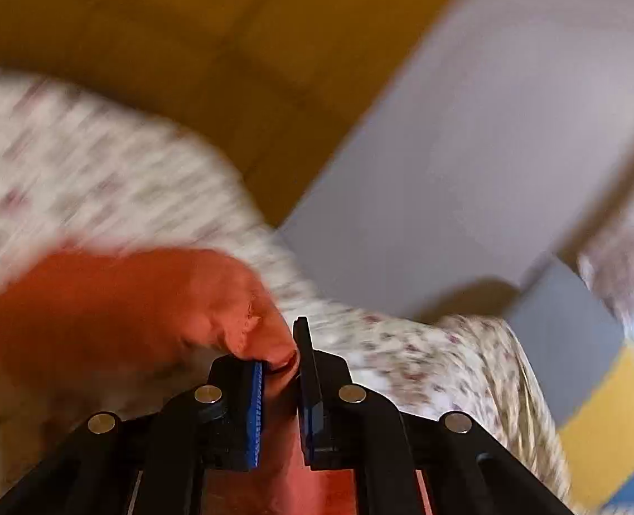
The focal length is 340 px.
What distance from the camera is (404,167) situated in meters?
1.345

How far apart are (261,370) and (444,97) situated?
145.7 centimetres

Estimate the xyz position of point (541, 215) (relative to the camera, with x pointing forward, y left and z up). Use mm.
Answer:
(1049, -817, 140)

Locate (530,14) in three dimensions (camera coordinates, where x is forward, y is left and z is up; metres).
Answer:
(0.998, -0.967, 1.021)

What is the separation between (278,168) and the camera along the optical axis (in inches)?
52.94

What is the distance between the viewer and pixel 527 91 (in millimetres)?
1061

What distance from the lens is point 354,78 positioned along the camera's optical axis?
1.214 m

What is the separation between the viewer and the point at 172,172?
413 mm

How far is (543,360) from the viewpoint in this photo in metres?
0.770

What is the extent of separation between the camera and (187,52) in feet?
2.417

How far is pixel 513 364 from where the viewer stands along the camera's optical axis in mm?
783

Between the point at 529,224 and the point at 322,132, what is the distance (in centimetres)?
88.7

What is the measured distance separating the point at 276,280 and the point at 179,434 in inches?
13.27

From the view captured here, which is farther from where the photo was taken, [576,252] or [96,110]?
[576,252]

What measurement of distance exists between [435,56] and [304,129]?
69.5 cm

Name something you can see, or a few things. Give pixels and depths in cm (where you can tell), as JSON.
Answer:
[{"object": "orange jacket", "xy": [101, 312]}, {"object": "headboard", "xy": [603, 390]}, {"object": "pale wall", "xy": [502, 139], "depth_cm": 113.0}]

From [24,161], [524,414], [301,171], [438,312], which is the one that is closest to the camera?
[24,161]

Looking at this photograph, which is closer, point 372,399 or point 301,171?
point 372,399
